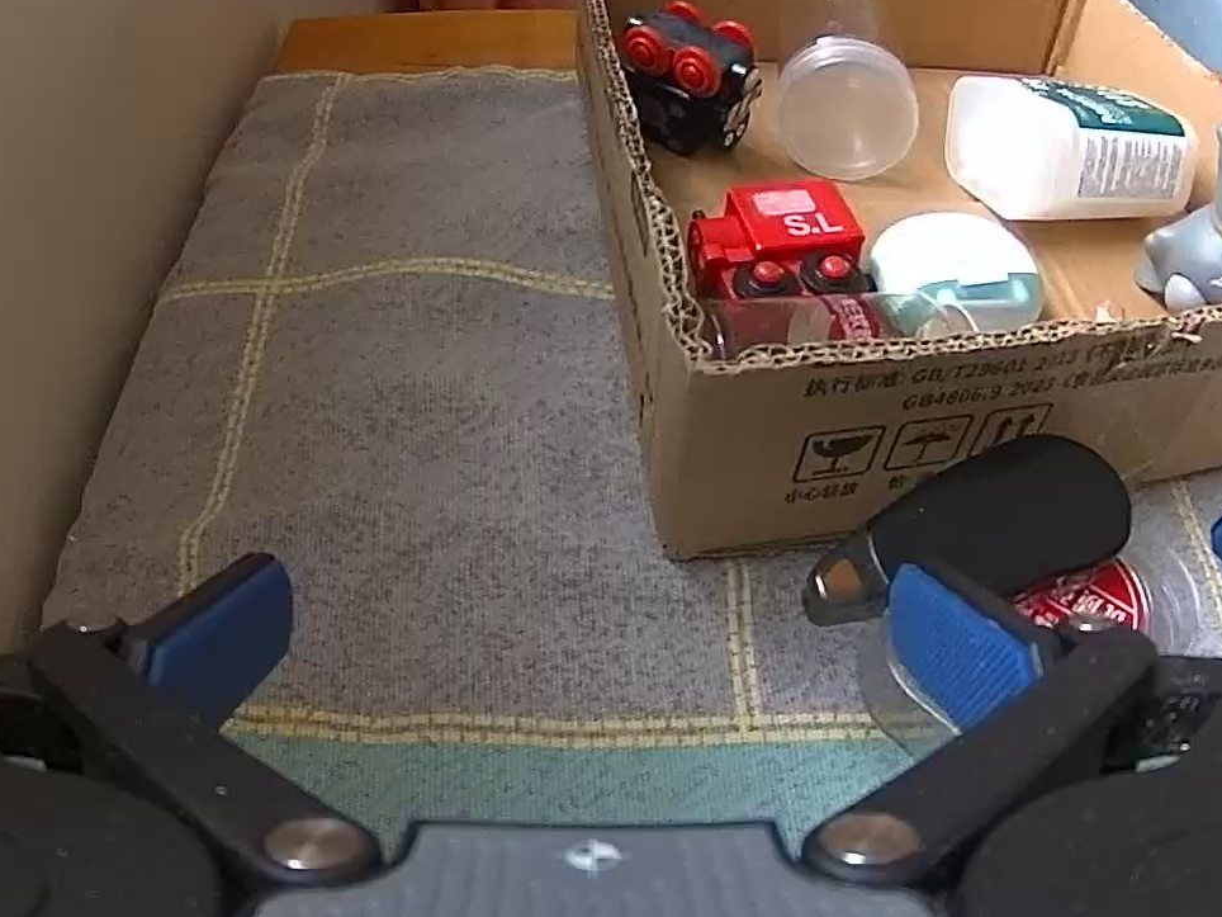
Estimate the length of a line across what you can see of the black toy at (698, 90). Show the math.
Real size: about 5.7 cm
Edges: (672, 2), (715, 147)
Size in the image = sqrt((715 - 672)^2 + (147 - 2)^2) = 151 px
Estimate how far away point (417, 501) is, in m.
0.258
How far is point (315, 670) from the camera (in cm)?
22.1
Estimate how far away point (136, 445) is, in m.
0.270
